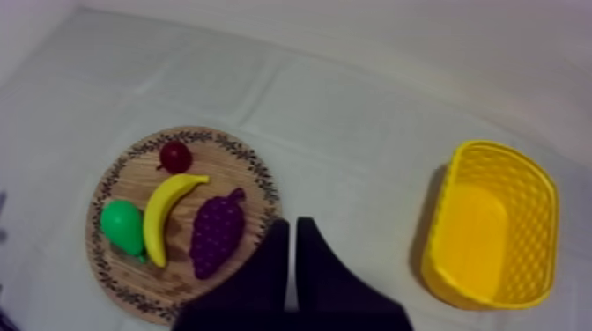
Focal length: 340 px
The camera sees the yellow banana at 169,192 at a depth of 45.4 cm.
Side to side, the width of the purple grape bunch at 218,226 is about 6.3 cm.
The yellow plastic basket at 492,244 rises 11.0 cm from the table.
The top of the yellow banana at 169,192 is 3.8 cm above the table.
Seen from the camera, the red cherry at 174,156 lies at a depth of 47.5 cm.
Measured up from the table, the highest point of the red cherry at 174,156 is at 4.4 cm.
